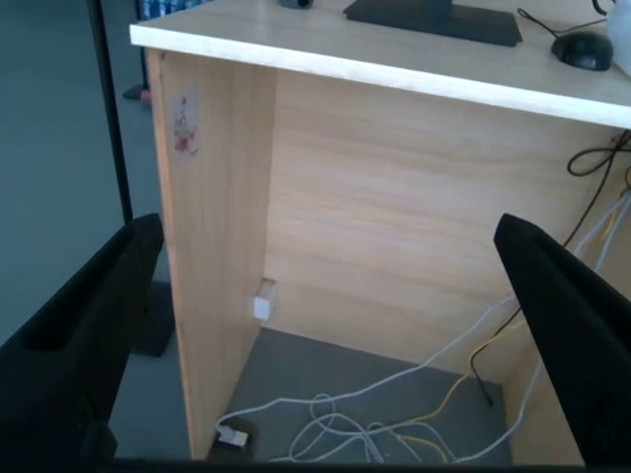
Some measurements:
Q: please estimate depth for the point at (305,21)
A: I'd estimate 53.9 cm.
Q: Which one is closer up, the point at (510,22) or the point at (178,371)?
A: Pretty sure it's the point at (510,22).
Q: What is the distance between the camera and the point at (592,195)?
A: About 88.6 cm.
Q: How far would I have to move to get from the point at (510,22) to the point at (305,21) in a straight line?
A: Roughly 29.9 cm.
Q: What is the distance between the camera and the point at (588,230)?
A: Its depth is about 92.2 cm.
